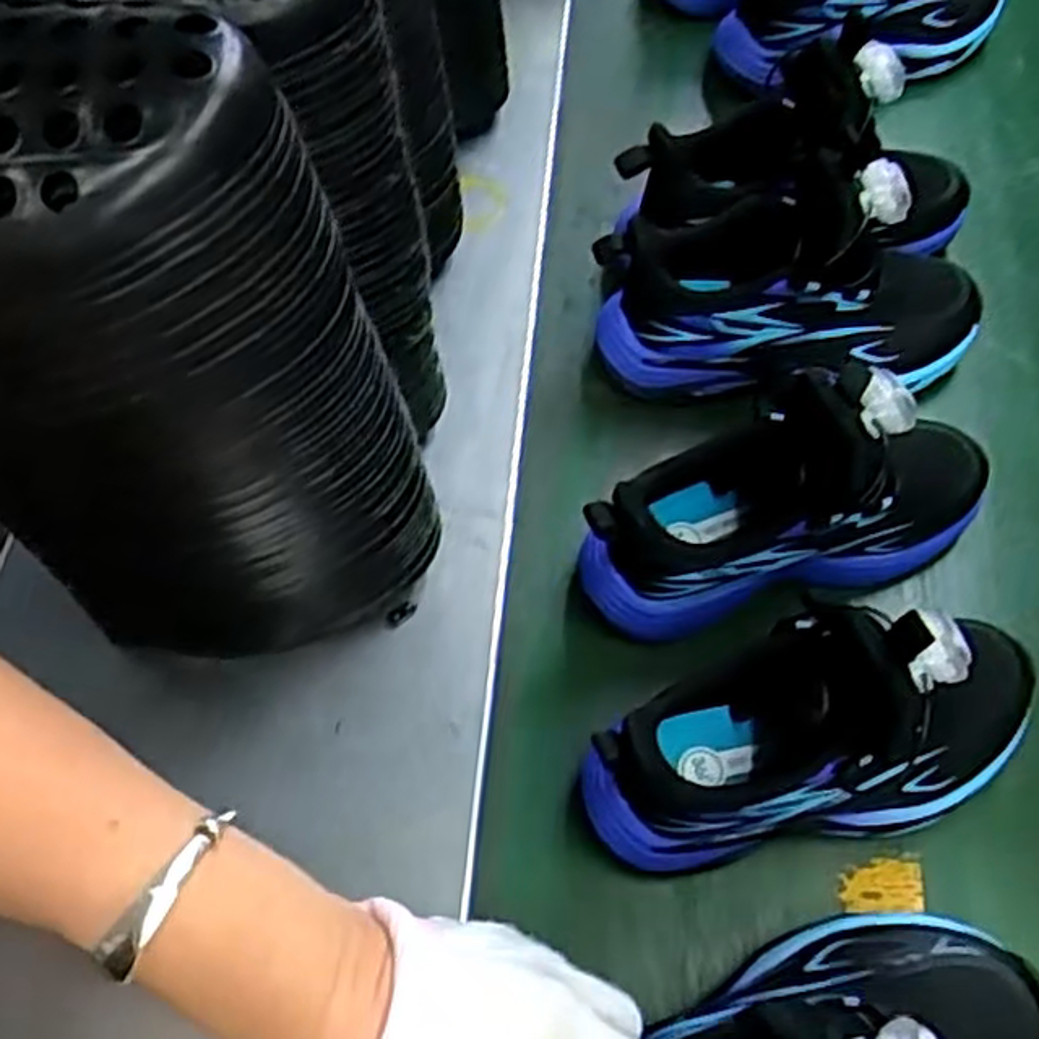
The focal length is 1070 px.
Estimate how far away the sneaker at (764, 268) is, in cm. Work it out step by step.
Edge pixels: (597, 312), (982, 305)
Real size across the view ≈ 19.8 cm
Apparent size = sqrt((982 - 597)^2 + (312 - 305)^2) = 385 px
Depth = focal length * real size / apparent size = 1070 * 19.8 / 385 = 55.0 cm
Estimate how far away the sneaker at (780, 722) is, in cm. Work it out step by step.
Edge pixels: (579, 771), (1036, 687)
Real size across the view ≈ 18.6 cm
Apparent size = sqrt((1036 - 579)^2 + (771 - 687)^2) = 465 px
Depth = focal length * real size / apparent size = 1070 * 18.6 / 465 = 42.8 cm
